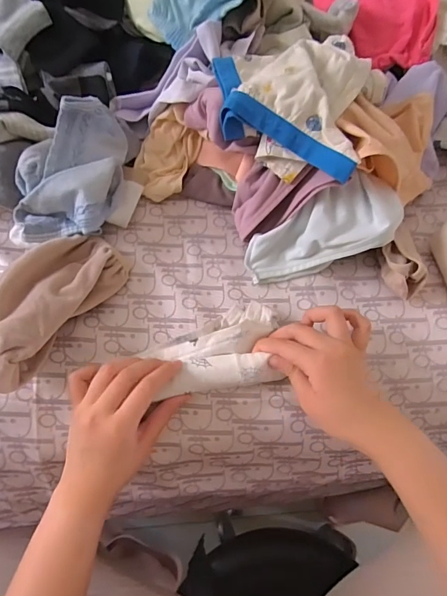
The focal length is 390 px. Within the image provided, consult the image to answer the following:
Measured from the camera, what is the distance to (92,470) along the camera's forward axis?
1.072 feet

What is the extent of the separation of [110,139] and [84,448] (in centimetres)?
32.5

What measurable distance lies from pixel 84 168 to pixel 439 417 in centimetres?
45.3

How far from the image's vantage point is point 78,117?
411 mm

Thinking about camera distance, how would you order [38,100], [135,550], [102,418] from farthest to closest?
[135,550], [38,100], [102,418]

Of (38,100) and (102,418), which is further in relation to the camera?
(38,100)

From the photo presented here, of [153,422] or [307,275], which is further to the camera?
[307,275]

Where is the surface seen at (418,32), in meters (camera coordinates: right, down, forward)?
(0.247, -0.335, 0.488)

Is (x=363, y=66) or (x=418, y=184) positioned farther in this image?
(x=418, y=184)

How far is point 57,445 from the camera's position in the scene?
38.5cm

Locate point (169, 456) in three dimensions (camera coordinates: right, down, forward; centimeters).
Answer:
(-5.4, 16.1, 39.2)

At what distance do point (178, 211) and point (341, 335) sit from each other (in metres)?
0.236

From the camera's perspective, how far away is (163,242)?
1.462 feet

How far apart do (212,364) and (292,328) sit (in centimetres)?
8.6

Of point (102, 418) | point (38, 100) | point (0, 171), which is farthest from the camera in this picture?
point (38, 100)

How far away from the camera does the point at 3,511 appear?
41.1 cm

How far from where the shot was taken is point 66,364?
389 millimetres

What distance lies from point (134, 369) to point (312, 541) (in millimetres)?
434

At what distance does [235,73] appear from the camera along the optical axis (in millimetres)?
395

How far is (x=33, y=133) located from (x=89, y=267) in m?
0.155

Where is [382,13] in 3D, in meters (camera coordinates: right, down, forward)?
(0.203, -0.364, 0.494)

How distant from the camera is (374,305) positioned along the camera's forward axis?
16.72 inches

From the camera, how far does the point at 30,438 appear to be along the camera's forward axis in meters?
0.378
